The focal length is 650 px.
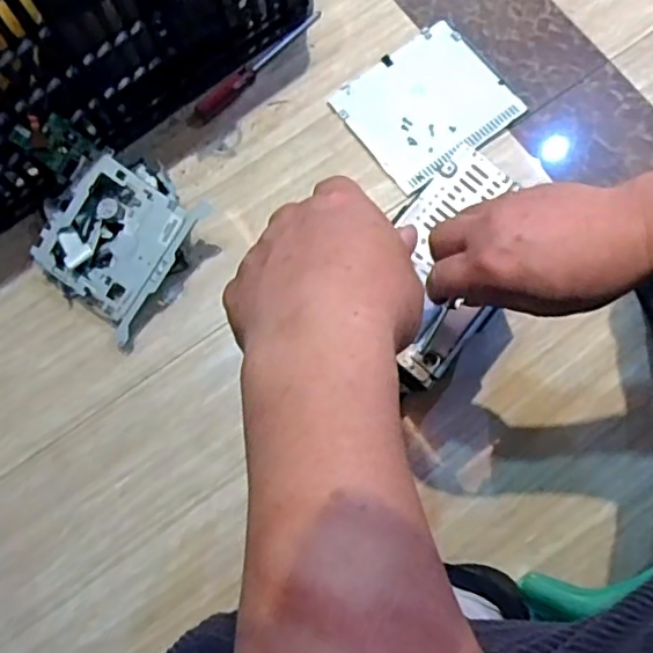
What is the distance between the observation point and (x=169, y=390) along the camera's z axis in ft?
2.300

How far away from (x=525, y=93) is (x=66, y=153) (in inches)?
20.59

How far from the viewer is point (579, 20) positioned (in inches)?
30.95

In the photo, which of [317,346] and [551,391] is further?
[551,391]

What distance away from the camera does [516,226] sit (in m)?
0.358

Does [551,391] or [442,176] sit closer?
[442,176]

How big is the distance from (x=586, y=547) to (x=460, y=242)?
1.343ft

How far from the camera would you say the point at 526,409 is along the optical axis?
2.242 feet

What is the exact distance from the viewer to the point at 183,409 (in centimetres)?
69.5

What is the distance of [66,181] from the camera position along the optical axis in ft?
2.278

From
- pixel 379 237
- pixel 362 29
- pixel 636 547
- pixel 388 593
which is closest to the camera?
pixel 388 593

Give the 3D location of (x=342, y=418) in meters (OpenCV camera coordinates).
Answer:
(0.005, 0.030, 0.209)

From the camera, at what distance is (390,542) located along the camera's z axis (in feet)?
0.633

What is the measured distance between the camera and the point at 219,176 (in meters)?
0.761

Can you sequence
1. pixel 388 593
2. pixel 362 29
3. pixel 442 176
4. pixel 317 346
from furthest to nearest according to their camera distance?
pixel 362 29 → pixel 442 176 → pixel 317 346 → pixel 388 593

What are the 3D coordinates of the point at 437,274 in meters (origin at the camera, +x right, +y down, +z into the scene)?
(0.068, -0.032, 0.397)

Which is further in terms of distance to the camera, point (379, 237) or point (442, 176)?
point (442, 176)

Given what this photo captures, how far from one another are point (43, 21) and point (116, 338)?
1.036 feet

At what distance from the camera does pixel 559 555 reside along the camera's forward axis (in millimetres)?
644

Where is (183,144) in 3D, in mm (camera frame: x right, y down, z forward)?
(-171, -218, 775)

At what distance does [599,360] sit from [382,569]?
563mm

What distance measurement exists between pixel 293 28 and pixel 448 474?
55.7cm

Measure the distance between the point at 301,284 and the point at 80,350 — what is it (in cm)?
54.6
